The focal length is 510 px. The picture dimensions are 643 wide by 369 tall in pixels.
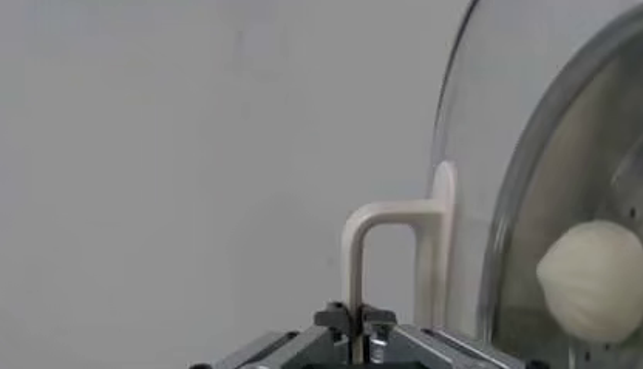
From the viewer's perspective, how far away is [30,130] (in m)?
0.560

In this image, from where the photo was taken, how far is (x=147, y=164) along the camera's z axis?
56.3 cm

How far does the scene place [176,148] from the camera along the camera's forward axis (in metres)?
0.561

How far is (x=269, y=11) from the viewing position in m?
0.547

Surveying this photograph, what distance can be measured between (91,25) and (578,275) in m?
0.524

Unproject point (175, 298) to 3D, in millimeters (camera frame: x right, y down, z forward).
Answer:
(-166, 130, 576)

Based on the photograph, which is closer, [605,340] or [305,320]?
[605,340]

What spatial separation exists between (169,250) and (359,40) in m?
0.313

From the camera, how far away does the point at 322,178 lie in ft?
1.844

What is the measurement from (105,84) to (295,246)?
273mm

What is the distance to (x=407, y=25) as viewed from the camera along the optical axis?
548 millimetres

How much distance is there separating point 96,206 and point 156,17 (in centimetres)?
21.7

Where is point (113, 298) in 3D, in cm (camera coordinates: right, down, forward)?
(-23.7, 13.0, 57.6)

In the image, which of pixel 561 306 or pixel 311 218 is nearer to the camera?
pixel 561 306

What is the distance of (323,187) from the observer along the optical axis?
0.563 m

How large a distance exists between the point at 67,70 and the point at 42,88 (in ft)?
0.113

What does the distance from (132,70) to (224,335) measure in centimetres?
31.3

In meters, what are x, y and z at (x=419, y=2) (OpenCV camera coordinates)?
(0.105, -0.194, 0.545)

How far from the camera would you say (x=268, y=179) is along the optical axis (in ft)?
1.847

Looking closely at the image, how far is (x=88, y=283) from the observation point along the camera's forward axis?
0.574 metres

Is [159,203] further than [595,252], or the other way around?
[159,203]
